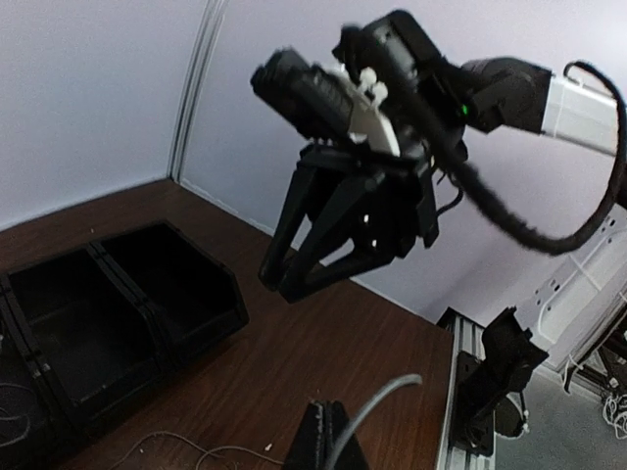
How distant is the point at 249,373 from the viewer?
0.358m

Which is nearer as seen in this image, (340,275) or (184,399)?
(340,275)

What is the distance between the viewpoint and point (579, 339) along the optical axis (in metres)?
0.517

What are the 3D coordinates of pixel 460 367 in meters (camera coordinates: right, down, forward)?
(0.222, 0.196, 0.470)

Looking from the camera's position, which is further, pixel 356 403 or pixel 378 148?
pixel 356 403

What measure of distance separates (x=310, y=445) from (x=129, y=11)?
67.2cm

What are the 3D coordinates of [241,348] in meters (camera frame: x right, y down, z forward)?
(-0.100, 0.128, 0.387)

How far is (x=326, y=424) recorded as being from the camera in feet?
0.251

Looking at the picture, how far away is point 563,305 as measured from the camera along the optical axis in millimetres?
309

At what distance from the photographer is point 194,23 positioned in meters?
0.566

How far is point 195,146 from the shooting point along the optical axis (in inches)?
28.14

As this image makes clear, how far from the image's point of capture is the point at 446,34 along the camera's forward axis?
454 millimetres

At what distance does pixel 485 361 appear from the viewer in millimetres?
398

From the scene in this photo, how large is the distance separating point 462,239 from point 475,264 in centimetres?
5.7

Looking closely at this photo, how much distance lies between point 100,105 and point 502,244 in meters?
0.782

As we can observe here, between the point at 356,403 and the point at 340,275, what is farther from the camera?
the point at 356,403

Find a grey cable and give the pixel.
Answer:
[378, 397]

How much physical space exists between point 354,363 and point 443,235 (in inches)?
11.64
